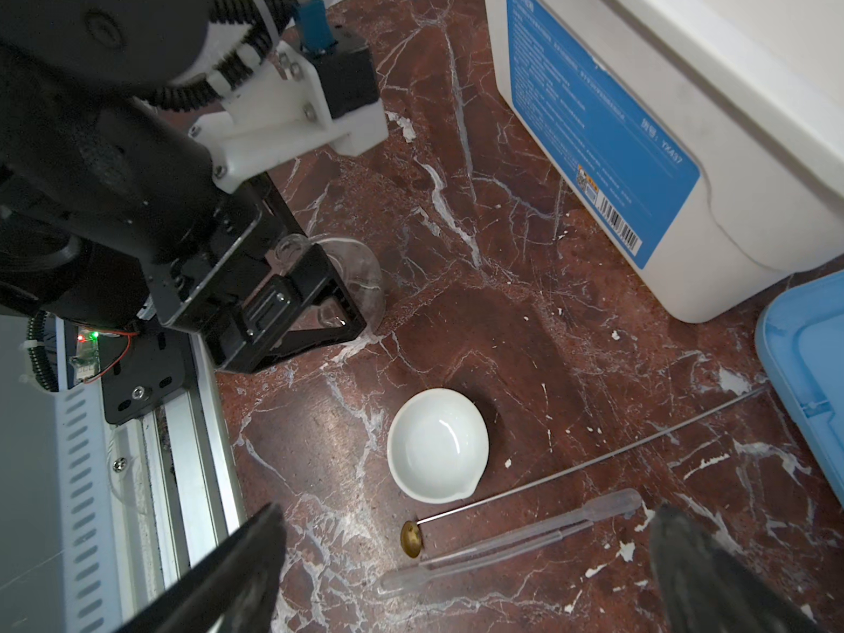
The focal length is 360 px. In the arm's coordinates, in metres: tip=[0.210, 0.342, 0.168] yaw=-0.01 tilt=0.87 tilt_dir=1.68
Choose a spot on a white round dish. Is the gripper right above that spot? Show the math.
White round dish: at (438, 432)
Where the gripper would land: (493, 491)
Error right in the picture ≈ -0.034 m
Error up in the picture ≈ 0.035 m
Picture right, in the arm's axes = (cos(yaw), sin(yaw)) = (cos(-0.01), sin(-0.01)) = (1.000, -0.010)
Picture up, in the arm's axes = (-sin(yaw), cos(yaw)) = (0.010, 1.000)
Move = error right × picture right + error up × picture up = -0.034 × (1.000, -0.010) + 0.035 × (0.010, 1.000) = (-0.034, 0.035) m
Target = tip + move = (0.210, 0.342) + (-0.034, 0.035) = (0.176, 0.377) m
Length of the move = √((-0.034)² + 0.035²) = 0.049 m
Lined up (within 0.02 m)? 0.049 ≥ 0.02, so no
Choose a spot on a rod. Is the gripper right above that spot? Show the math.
Rod: at (665, 432)
Where the gripper would land: (493, 491)
Error right in the picture ≈ 0.113 m
Error up in the picture ≈ 0.032 m
Picture right, in the arm's axes = (cos(yaw), sin(yaw)) = (cos(-0.01), sin(-0.01)) = (1.000, -0.010)
Picture up, in the arm's axes = (-sin(yaw), cos(yaw)) = (0.010, 1.000)
Move = error right × picture right + error up × picture up = 0.113 × (1.000, -0.010) + 0.032 × (0.010, 1.000) = (0.113, 0.031) m
Target = tip + move = (0.210, 0.342) + (0.113, 0.031) = (0.323, 0.373) m
Length of the move = √(0.113² + 0.031²) = 0.117 m
Lined up (within 0.02 m)? 0.117 ≥ 0.02, so no
